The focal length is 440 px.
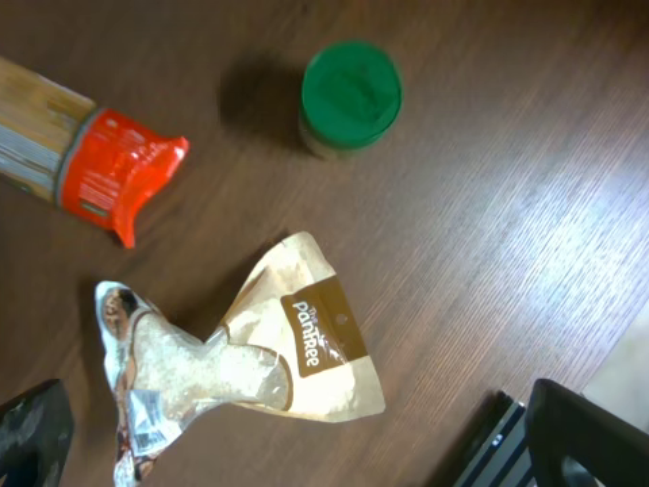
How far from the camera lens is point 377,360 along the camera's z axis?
38.0 centimetres

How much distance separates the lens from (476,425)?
391 mm

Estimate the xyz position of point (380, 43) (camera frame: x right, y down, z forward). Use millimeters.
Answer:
(46, -165, 363)

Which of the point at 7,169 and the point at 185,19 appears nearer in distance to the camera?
the point at 7,169

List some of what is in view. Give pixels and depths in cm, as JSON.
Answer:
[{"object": "snack bag", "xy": [281, 357], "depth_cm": 32.1}]

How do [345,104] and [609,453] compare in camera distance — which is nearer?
[609,453]

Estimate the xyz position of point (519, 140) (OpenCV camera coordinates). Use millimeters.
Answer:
(165, -87, 377)

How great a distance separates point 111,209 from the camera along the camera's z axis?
32.4cm

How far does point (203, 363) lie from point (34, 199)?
198 mm

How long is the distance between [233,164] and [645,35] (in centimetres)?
36.4

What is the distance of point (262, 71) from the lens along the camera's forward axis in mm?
357

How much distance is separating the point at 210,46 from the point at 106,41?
84mm

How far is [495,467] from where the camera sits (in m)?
0.38

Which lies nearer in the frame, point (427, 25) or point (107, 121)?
point (107, 121)

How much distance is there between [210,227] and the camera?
36.1cm

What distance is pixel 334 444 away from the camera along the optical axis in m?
0.38

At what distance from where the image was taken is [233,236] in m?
0.36

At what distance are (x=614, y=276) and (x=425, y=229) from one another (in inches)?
6.82
